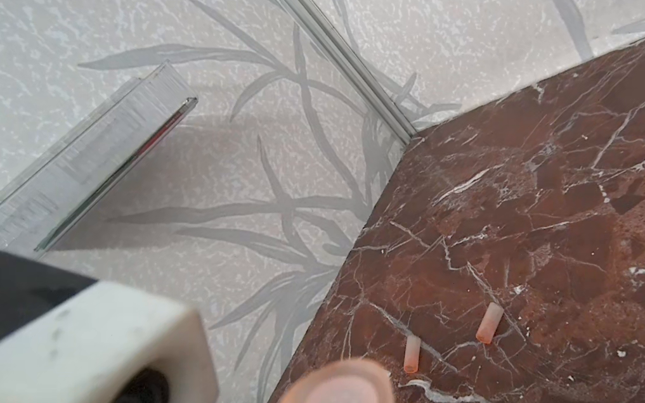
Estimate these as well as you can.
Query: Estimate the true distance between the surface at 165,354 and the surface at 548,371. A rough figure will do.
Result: 0.34 m
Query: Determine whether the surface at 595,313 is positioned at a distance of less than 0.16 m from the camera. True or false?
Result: False
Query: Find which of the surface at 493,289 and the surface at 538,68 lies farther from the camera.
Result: The surface at 538,68
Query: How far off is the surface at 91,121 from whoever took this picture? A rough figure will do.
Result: 0.57 m
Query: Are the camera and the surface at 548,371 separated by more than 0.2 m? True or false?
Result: True
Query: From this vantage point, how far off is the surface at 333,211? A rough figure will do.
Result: 0.82 m
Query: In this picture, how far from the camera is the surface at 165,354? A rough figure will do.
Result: 0.08 m
